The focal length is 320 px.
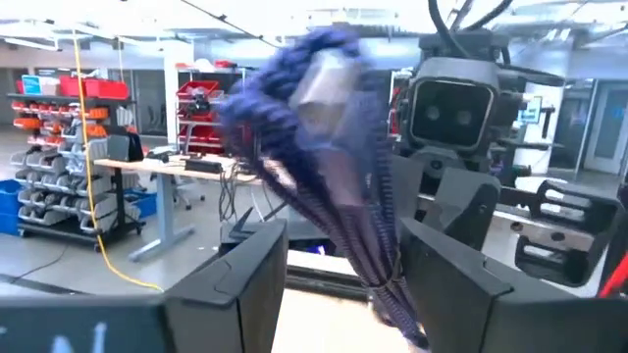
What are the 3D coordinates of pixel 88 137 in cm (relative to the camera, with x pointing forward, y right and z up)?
(240.2, -173.9, 31.8)

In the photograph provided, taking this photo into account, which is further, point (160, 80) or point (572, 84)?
point (160, 80)

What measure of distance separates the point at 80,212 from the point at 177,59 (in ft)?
10.12

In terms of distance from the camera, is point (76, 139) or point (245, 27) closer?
point (76, 139)

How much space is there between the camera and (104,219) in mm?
2658

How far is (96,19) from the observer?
14.635 ft

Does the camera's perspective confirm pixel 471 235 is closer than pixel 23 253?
Yes

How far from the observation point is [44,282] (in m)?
2.16

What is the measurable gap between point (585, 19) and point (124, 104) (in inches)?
203.30

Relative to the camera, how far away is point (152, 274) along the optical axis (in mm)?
2373

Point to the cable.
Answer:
(270, 118)

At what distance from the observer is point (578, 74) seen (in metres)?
4.01

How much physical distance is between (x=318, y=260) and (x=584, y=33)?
16.500 feet

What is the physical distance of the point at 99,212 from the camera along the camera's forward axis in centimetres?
259.8

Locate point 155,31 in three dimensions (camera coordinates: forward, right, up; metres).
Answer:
(4.785, -2.448, 2.244)

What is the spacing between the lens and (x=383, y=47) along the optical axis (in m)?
4.53

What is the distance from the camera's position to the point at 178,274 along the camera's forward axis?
2396 millimetres

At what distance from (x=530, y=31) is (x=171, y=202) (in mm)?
4809
